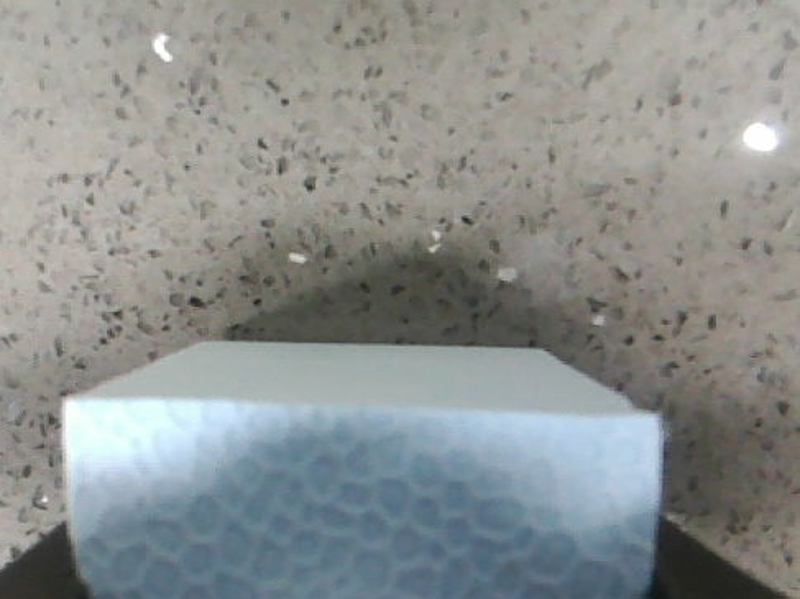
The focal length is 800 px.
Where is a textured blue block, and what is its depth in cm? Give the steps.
Position in the image: (329, 581)
Endpoints: (78, 557), (651, 557)
Size in the image = 651 - 78 = 573 px
Physical size ≈ 5.9 cm
Depth = focal length × physical size / size in the image = 800 × 5.9 / 573 = 8.2 cm
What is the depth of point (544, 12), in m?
0.135
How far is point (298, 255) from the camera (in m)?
0.141
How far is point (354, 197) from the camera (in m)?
0.139
